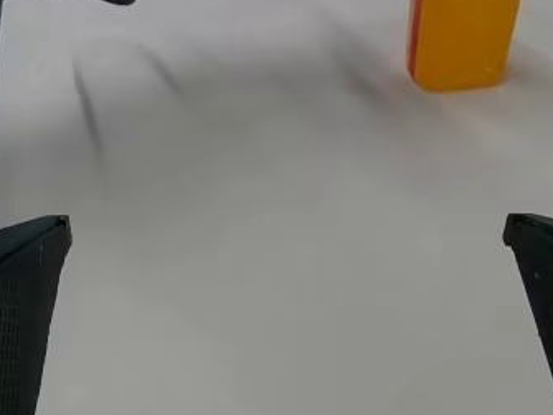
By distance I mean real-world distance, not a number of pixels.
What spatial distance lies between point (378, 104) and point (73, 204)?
0.186 meters

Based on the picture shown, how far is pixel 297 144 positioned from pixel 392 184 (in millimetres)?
59

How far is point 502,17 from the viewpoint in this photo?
382 millimetres

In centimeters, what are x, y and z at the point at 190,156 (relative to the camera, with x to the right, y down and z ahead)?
(-4.7, -2.8, 35.5)

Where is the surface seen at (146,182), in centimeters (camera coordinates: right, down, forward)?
(-6.8, -1.3, 33.7)

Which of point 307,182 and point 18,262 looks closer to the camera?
point 18,262

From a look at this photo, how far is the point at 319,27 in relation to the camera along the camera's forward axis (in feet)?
1.554

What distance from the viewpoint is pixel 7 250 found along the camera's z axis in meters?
0.078

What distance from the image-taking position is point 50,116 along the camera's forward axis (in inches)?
15.36

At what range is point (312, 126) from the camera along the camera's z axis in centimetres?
37.4

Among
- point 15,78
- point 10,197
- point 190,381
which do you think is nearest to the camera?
point 190,381

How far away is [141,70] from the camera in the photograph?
0.434 meters

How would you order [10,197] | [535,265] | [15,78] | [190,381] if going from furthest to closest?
[15,78] → [10,197] → [190,381] → [535,265]

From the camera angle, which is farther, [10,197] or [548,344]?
[10,197]

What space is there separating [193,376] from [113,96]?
8.77 inches

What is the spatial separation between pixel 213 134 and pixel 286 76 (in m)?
0.078

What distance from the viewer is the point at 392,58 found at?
17.09 inches

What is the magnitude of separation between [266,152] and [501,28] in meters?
0.159

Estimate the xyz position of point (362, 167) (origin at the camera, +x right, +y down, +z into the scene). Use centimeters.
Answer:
(4.4, -2.1, 34.3)

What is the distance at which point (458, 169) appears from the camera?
0.340 meters

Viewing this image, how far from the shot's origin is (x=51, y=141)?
36.8cm

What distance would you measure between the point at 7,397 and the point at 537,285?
0.245ft

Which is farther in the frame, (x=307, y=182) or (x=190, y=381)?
(x=307, y=182)
